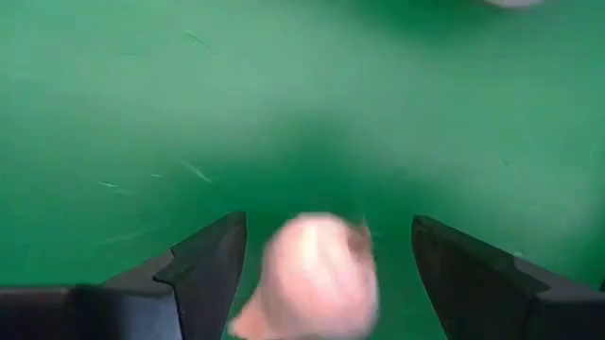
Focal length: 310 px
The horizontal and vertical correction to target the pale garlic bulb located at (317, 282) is 0.6 cm to the left and 1.3 cm down.
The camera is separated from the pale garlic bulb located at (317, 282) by 10.0 cm.
